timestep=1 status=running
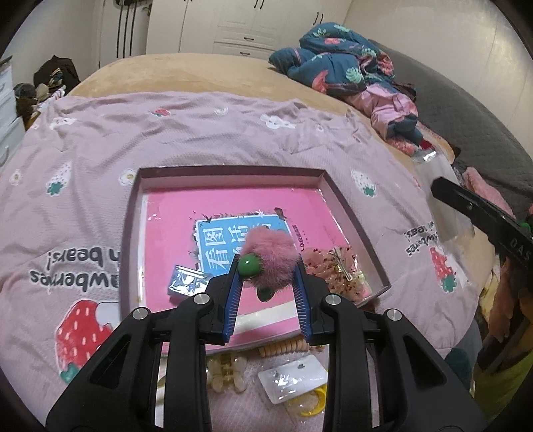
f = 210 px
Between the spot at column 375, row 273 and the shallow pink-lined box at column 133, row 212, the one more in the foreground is the shallow pink-lined box at column 133, row 212.
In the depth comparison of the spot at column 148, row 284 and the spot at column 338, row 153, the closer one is the spot at column 148, row 284.
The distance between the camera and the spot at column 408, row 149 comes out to 72.7cm.
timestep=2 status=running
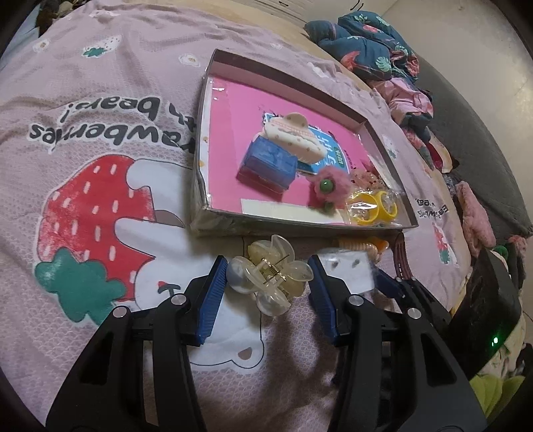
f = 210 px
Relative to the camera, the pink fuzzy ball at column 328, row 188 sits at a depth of 18.3cm.
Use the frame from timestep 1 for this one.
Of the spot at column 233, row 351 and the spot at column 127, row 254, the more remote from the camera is the spot at column 127, row 254.
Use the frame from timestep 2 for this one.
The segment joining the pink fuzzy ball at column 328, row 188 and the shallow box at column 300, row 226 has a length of 7.0cm.
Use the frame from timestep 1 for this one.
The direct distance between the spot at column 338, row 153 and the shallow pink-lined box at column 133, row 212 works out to 44.0cm.
